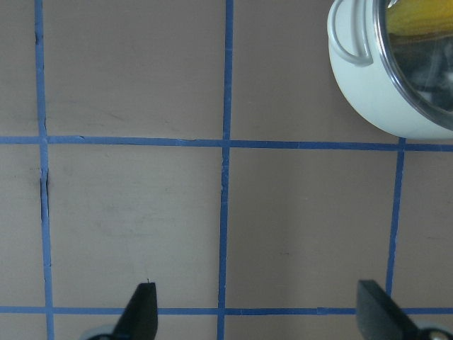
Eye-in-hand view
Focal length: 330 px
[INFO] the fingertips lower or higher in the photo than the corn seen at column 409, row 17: lower
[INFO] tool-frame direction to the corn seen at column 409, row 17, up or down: up
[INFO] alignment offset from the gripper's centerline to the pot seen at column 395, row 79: 5.7 inches to the right, 5.0 inches up
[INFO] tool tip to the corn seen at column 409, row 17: 13.6 inches
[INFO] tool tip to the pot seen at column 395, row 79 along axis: 6.3 inches
